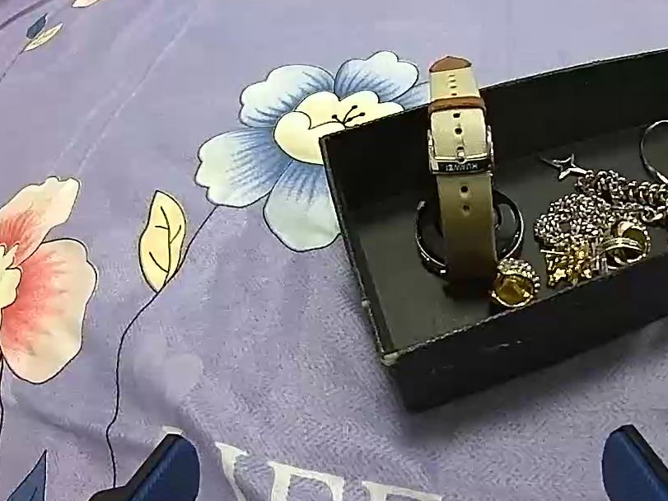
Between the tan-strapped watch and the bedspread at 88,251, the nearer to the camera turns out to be the tan-strapped watch.
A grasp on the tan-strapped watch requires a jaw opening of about 1.8cm.
